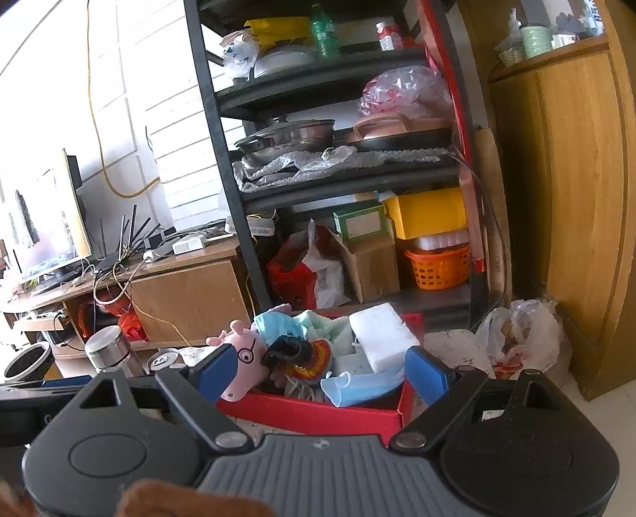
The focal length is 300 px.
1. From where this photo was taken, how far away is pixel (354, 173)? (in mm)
648 mm
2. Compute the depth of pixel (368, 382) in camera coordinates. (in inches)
12.0 in
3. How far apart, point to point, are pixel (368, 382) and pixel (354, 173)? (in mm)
469 mm
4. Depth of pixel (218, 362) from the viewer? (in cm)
10.6 cm
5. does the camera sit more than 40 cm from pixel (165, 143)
yes
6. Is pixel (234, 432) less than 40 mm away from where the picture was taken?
no
